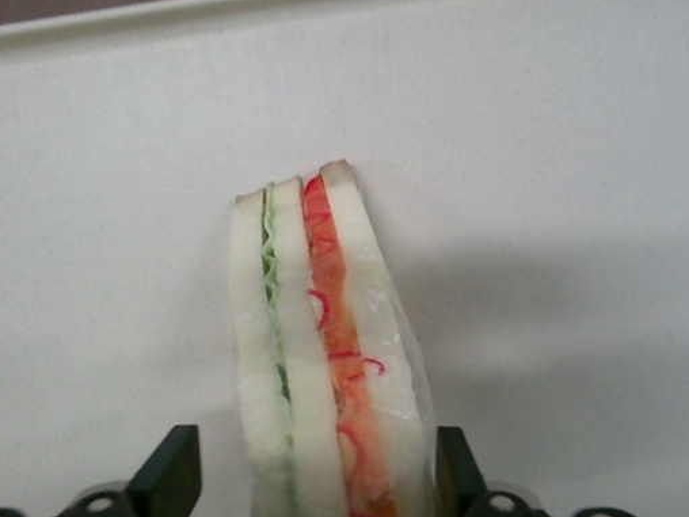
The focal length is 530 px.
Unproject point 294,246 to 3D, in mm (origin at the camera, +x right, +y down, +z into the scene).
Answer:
(-15, -4, 167)

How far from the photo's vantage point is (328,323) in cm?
14.6

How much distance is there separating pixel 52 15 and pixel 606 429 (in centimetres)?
27.5

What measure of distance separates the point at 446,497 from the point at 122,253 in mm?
152

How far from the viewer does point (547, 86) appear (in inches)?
7.96

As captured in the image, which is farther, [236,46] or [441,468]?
[236,46]

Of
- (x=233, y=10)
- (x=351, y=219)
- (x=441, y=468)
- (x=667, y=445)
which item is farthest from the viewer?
(x=667, y=445)

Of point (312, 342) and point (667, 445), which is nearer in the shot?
point (312, 342)

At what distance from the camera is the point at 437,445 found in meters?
0.139

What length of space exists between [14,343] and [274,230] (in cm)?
12.4

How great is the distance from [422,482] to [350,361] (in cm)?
3.5

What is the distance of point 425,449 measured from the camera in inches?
5.05

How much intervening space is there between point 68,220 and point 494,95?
0.565 feet

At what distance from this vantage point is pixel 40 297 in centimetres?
21.2

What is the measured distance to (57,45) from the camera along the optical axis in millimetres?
201

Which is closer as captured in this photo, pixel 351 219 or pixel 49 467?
pixel 351 219

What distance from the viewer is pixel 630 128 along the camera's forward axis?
0.204m

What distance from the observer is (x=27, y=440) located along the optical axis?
21.9 centimetres

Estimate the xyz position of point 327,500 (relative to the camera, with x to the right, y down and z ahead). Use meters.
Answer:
(-0.004, 0.058, 0.124)

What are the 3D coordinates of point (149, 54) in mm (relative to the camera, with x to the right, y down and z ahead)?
(-73, -76, 201)

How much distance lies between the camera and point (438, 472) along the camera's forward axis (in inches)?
5.50

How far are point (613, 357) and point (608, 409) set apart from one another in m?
0.023

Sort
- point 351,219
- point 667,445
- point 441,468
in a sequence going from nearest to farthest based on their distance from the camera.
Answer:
point 441,468
point 351,219
point 667,445
